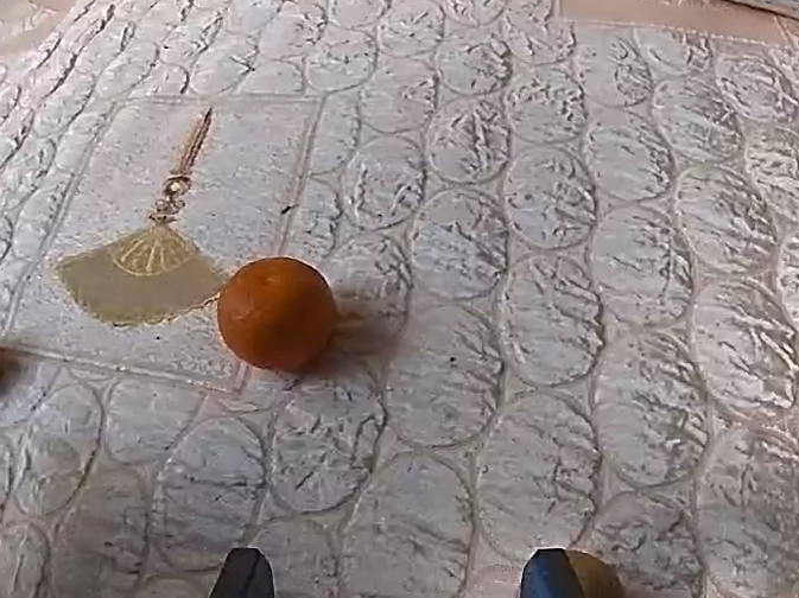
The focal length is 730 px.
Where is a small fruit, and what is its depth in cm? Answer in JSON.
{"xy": [276, 311], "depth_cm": 19.2}
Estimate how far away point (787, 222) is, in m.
0.201
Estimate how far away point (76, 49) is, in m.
0.342
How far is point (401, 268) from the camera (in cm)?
21.9
